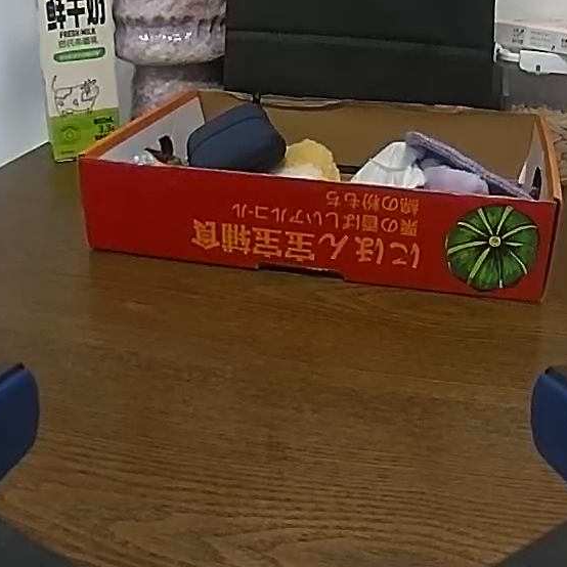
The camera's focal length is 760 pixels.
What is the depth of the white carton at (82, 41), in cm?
76.0
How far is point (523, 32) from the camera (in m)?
0.66
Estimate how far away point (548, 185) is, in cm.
49.9
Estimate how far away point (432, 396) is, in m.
0.39
